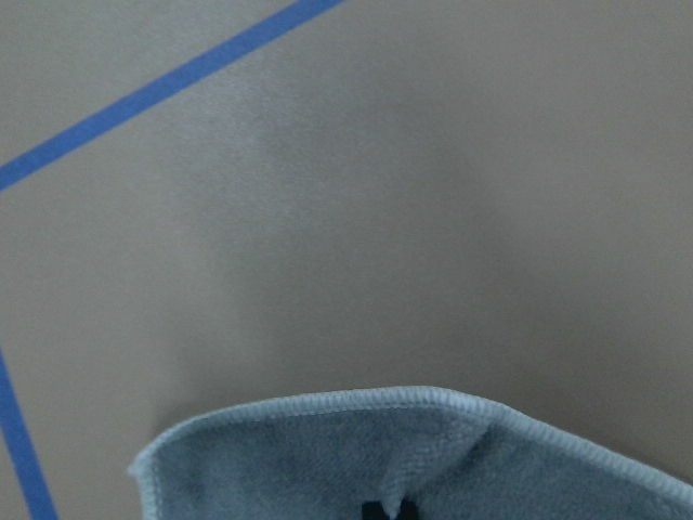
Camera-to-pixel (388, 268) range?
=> It's 7.3 inches away.
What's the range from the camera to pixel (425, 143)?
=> It's 7.6 inches away.
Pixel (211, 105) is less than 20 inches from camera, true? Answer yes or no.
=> Yes
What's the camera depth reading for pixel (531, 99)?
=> 7.5 inches or so.
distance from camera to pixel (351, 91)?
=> I'd estimate 7.8 inches.
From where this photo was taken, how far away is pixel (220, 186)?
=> It's about 7.8 inches away.
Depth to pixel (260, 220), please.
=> That's 7.7 inches.
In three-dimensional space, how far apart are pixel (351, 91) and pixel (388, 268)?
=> approx 2.8 inches
